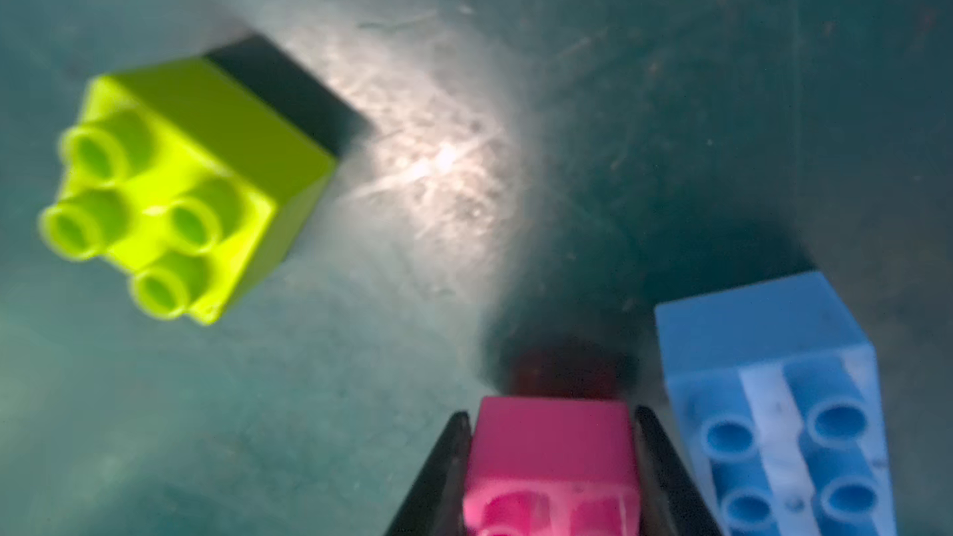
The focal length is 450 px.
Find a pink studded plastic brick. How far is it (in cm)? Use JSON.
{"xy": [552, 477], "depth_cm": 7.1}
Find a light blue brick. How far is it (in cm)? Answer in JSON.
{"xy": [770, 364], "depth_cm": 7.1}
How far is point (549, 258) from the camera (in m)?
0.092
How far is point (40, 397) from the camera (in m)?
0.130
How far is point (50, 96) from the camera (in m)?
0.093
